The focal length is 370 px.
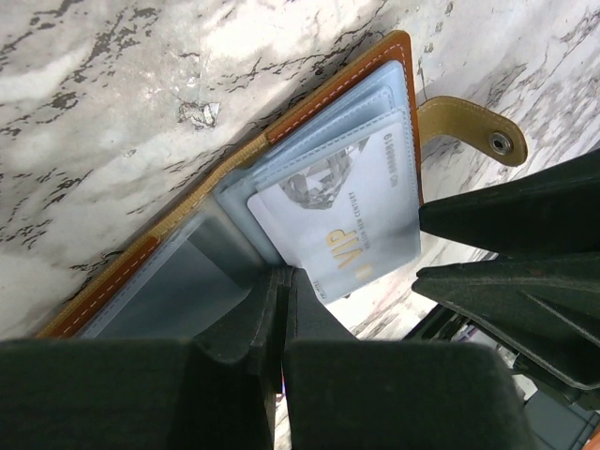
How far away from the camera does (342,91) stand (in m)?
0.115

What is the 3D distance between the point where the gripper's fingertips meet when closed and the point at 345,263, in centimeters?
2.8

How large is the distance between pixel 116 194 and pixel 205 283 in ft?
0.141

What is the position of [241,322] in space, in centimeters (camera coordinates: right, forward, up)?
(-1.5, 9.0, -2.3)

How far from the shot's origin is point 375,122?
0.374 feet

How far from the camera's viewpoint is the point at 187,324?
12.8cm

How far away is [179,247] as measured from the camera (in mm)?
111

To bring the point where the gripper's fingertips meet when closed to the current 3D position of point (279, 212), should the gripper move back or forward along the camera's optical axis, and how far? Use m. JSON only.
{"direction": "back", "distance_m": 0.027}

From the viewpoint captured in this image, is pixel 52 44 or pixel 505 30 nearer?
pixel 52 44

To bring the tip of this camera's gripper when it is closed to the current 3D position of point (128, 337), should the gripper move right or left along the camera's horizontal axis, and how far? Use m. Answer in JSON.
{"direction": "left", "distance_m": 0.048}

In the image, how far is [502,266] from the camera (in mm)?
128

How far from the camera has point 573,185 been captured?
137 millimetres

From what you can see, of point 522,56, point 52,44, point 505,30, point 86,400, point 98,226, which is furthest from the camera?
point 522,56

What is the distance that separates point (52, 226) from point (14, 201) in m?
0.010

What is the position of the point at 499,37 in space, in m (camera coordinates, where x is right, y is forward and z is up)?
(0.098, 0.181, 0.096)

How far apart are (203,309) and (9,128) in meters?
0.078

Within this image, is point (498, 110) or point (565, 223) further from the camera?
point (498, 110)

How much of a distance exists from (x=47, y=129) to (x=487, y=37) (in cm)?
18.6

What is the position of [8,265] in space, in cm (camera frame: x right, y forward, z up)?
(-7.0, 8.7, -0.9)

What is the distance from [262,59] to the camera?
4.06 inches

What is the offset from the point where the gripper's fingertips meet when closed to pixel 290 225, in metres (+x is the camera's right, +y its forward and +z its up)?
(0.002, -0.021, 0.020)

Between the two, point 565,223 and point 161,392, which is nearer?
point 161,392

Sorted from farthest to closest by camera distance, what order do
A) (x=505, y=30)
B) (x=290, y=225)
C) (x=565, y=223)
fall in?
(x=505, y=30) > (x=565, y=223) > (x=290, y=225)

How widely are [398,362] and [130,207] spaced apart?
8.9cm

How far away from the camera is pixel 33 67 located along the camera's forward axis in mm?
72

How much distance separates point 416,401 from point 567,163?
0.507 ft

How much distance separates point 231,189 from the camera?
110 mm
